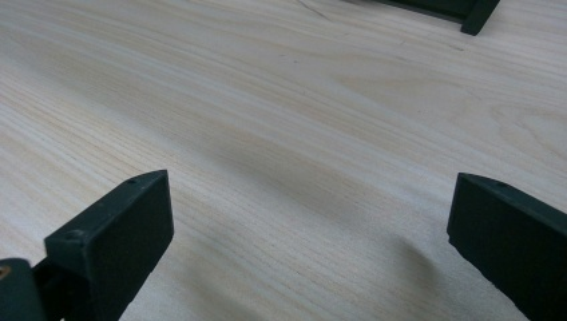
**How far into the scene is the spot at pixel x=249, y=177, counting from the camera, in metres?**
0.124 m

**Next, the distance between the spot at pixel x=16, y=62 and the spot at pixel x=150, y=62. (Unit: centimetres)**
7.8 cm

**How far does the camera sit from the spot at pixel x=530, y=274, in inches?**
2.5 in

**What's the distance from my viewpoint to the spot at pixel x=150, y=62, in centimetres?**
16.5 cm

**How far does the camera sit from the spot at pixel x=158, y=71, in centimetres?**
16.1 cm

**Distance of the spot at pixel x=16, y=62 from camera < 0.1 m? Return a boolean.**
false

